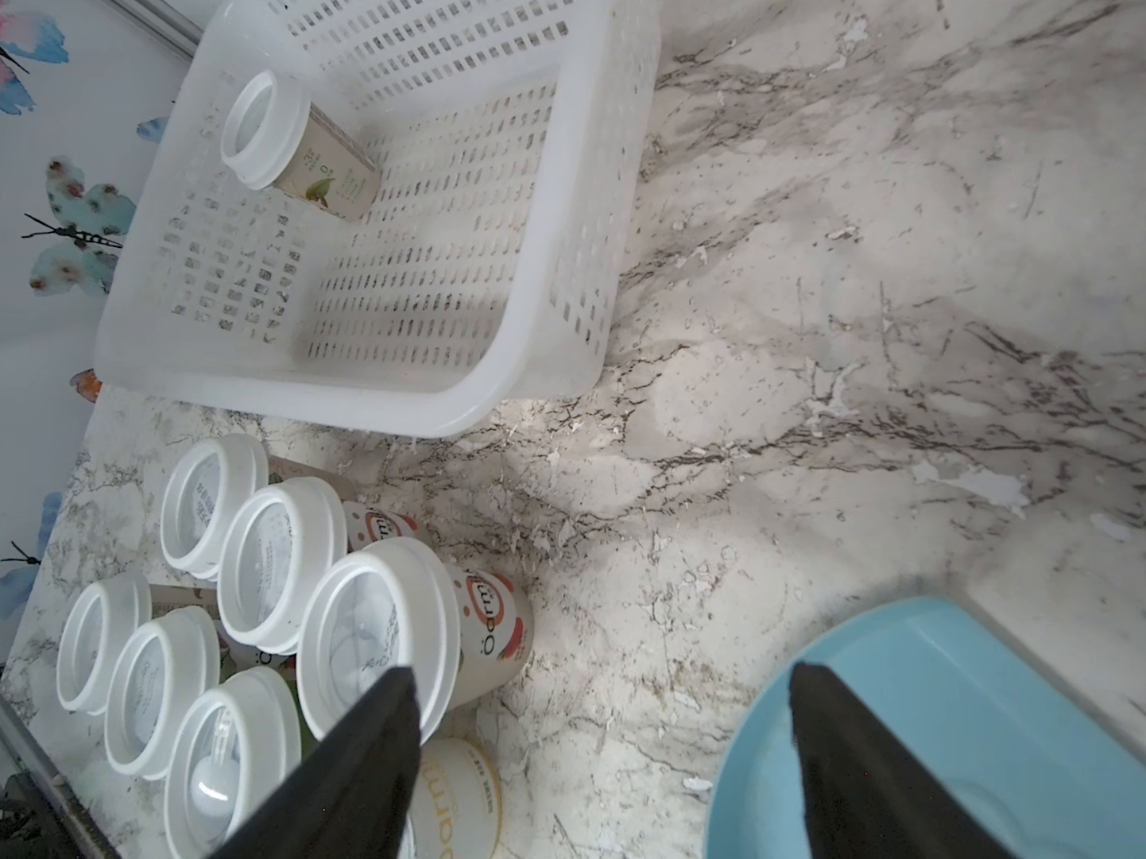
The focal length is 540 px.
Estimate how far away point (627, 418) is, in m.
0.25
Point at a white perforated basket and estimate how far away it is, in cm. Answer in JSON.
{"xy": [473, 42], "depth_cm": 33.5}
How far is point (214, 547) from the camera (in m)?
0.26
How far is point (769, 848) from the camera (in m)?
0.18
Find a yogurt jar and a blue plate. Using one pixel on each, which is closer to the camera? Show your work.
Yogurt jar: at (288, 148), depth: about 33.0 cm
Blue plate: at (1051, 784), depth: about 14.9 cm
Comparison: 14.9 < 33.0
Closer: blue plate
